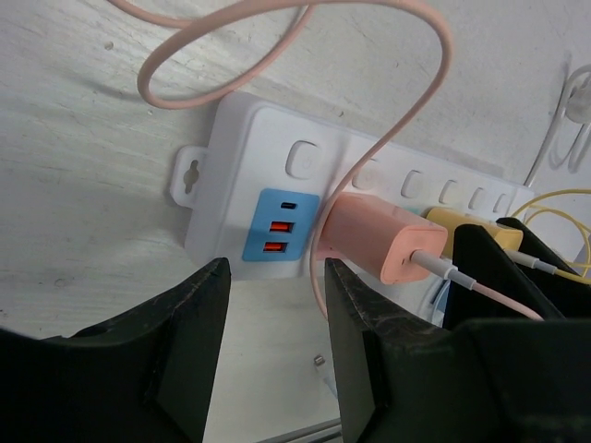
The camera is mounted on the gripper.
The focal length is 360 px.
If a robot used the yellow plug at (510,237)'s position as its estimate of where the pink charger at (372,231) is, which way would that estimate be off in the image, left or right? Right
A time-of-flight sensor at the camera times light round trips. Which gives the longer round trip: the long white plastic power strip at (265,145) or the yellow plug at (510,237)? The yellow plug
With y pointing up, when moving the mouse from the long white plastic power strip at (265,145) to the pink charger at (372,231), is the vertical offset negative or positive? Negative
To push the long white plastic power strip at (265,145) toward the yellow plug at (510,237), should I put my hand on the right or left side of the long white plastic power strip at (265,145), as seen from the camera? Left
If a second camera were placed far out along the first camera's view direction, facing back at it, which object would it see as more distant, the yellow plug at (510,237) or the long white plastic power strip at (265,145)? The long white plastic power strip
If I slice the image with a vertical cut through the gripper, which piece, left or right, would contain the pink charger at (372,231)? Right
